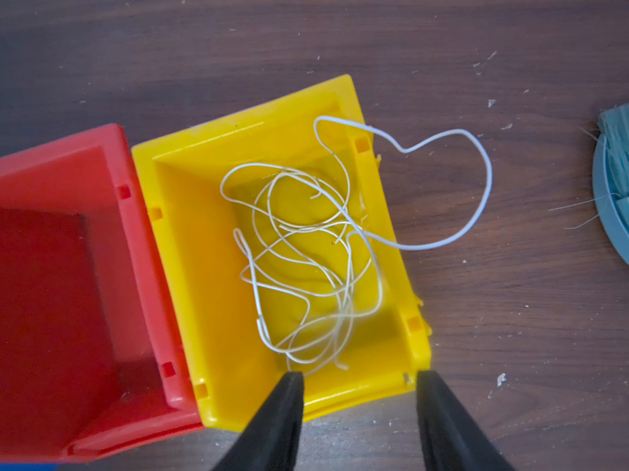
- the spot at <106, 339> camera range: 233 mm.
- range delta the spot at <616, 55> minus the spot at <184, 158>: 34 mm.
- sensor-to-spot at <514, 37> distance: 203 mm.
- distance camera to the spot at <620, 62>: 191 mm.
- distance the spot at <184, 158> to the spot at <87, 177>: 77 mm.
